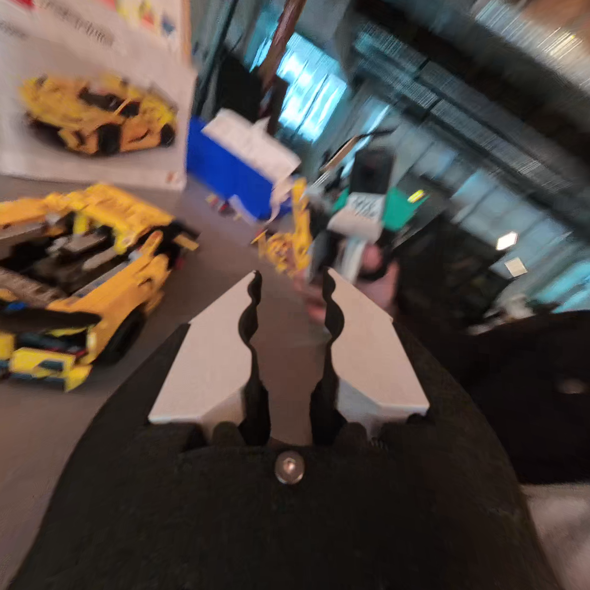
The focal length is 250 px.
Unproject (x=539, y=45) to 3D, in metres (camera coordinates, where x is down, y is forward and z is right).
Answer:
(-2.364, 2.344, 2.318)

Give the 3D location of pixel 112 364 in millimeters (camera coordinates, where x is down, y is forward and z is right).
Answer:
(50, 179, -132)

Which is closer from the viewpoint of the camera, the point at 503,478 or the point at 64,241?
the point at 503,478

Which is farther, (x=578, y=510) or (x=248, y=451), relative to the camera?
(x=578, y=510)

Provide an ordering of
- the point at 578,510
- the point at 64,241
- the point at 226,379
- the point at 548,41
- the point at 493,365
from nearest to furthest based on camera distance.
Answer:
the point at 226,379
the point at 64,241
the point at 578,510
the point at 493,365
the point at 548,41

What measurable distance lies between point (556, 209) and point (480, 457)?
6.923 m

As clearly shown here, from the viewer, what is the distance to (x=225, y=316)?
0.096m

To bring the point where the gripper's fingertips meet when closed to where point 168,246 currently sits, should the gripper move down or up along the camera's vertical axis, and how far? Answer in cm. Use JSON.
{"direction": "up", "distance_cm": 4.0}

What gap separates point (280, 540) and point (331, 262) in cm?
20.0

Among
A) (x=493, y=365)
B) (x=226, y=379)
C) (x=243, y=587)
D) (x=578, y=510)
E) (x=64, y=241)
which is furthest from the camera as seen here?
(x=493, y=365)

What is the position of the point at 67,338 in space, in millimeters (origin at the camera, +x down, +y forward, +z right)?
(24, 137, -126)

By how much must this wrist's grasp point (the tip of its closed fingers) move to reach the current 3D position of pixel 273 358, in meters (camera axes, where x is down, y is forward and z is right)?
(0.085, 0.124, -0.024)

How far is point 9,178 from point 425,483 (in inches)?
17.14

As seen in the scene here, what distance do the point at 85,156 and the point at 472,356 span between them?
0.604 metres

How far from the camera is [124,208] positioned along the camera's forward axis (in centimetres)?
21.5

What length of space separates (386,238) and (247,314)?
0.162 metres

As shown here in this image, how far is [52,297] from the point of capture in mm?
147

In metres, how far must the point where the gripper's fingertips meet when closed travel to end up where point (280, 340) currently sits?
0.171

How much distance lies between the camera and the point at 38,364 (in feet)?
0.436

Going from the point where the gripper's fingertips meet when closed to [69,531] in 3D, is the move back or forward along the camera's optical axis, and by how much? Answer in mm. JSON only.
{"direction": "back", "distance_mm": 108}

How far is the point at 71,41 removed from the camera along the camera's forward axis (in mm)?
265

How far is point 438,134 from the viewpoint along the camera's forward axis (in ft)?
16.341

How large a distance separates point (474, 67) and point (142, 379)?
5.841 meters

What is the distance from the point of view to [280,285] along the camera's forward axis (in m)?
0.413

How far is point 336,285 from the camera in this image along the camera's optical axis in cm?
11.7

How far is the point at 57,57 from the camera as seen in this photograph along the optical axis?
26.1 cm

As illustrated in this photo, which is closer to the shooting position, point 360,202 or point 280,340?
point 360,202
